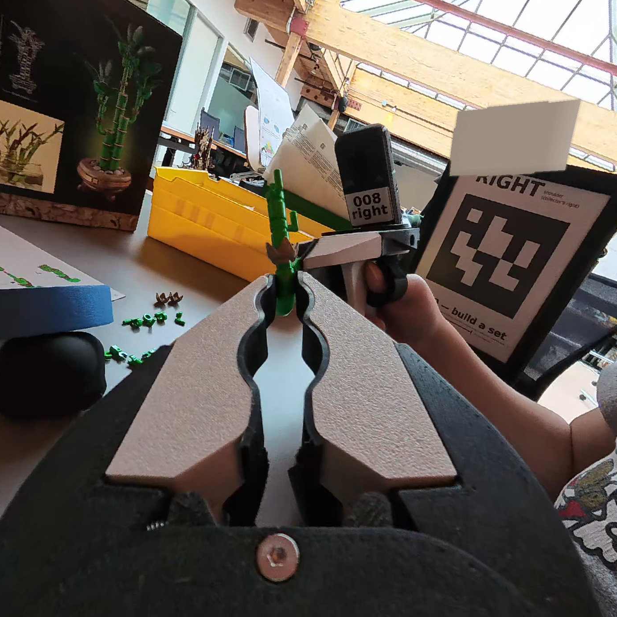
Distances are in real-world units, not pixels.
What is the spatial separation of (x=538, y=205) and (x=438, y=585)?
60.3 centimetres

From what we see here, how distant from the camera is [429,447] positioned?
0.070 meters

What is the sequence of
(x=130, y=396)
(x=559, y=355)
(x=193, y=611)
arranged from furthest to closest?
(x=559, y=355) → (x=130, y=396) → (x=193, y=611)

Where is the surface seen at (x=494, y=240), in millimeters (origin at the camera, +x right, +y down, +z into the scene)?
(287, -106, 571)

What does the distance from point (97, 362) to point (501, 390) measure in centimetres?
37.2

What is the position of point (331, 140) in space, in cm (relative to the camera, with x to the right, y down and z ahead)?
(4.8, -36.4, 77.5)

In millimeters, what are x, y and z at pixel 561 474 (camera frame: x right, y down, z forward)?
(249, 164, 369)

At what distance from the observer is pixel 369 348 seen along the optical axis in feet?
0.311

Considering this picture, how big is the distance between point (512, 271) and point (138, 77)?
57.7cm

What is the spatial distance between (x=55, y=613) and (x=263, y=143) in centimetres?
147.9

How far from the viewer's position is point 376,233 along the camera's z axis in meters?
0.227

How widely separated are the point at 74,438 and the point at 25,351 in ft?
0.485

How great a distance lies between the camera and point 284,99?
5.100 ft

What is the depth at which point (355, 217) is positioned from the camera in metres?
0.331

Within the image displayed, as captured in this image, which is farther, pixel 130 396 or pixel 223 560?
pixel 130 396

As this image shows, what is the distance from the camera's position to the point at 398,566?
0.050 m

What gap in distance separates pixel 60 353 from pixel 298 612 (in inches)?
7.54

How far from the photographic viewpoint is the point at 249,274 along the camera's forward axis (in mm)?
536

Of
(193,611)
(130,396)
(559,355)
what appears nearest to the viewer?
(193,611)

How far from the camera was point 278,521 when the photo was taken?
20.6 cm

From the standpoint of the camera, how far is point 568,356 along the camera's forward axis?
1120 millimetres

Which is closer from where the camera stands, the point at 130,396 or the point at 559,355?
the point at 130,396
